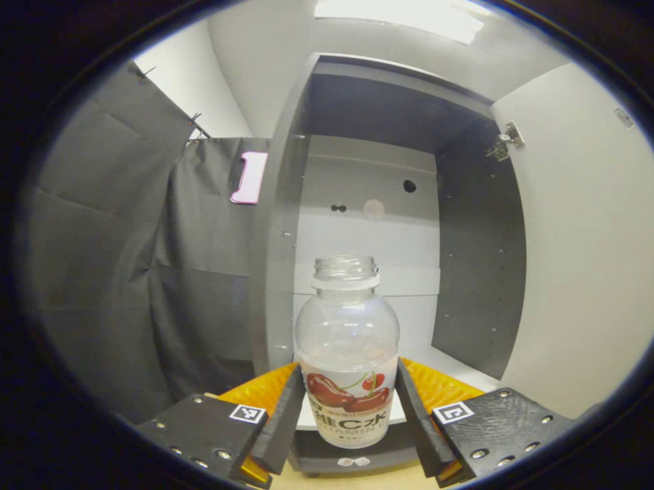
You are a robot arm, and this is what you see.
In this image, the depth of the surface at 397,165 is roughly 20 inches.
Relative to the camera, the surface at 439,151 sits at a depth of 20 inches.
Between the surface at 199,188 and the surface at 490,155, the greater distance from the camera belongs to the surface at 199,188.
The surface at 365,316 appears at a camera distance of 4 inches.
